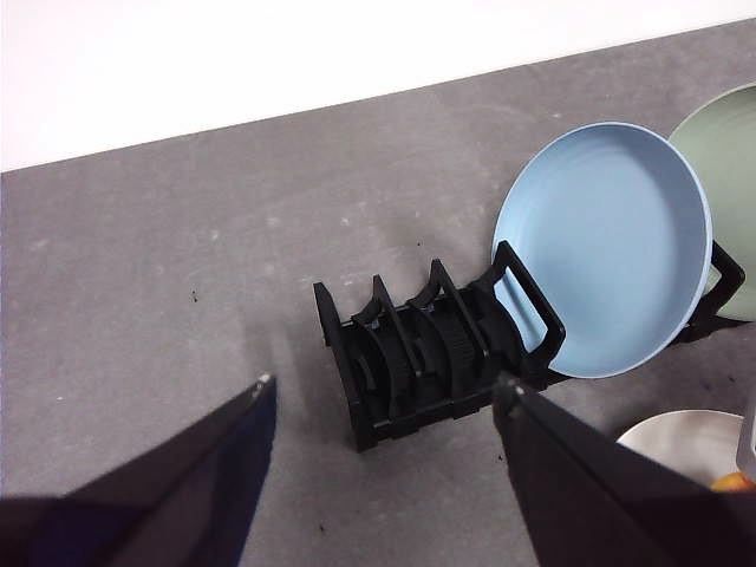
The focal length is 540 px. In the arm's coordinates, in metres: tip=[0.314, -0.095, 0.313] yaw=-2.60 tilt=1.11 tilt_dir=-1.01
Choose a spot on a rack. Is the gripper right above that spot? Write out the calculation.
Rack: pixel (412, 354)
Where the gripper would land: below the image
Error right in the image ≈ 0.011 m
Error up in the image ≈ 0.168 m
Image right, in the arm's axes = (cos(yaw), sin(yaw)) = (cos(-2.60), sin(-2.60)) = (-0.857, -0.516)
Image up, in the arm's axes = (-sin(yaw), cos(yaw)) = (0.516, -0.857)
Move = error right × image right + error up × image up = 0.011 × (-0.857, -0.516) + 0.168 × (0.516, -0.857) = (0.077, -0.150) m
Goal = tip + move = (0.314, -0.095) + (0.077, -0.150) = (0.391, -0.245) m
Distance to move = √(0.077² + (-0.150)²) = 0.169 m
Lined up (within 0.02 m)? 0.169 ≥ 0.02, so no
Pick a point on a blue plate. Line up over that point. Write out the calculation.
Blue plate: pixel (603, 248)
Where the gripper would land: below the image
Error right in the image ≈ 0.171 m
Error up in the image ≈ 0.251 m
Image right, in the arm's axes = (cos(yaw), sin(yaw)) = (cos(-2.60), sin(-2.60)) = (-0.857, -0.516)
Image up, in the arm's axes = (-sin(yaw), cos(yaw)) = (0.516, -0.857)
Move = error right × image right + error up × image up = 0.171 × (-0.857, -0.516) + 0.251 × (0.516, -0.857) = (-0.017, -0.303) m
Goal = tip + move = (0.314, -0.095) + (-0.017, -0.303) = (0.297, -0.398) m
Distance to move = √((-0.017)² + (-0.303)²) = 0.303 m
Lined up to begin with (within 0.02 m)? 0.303 ≥ 0.02, so no
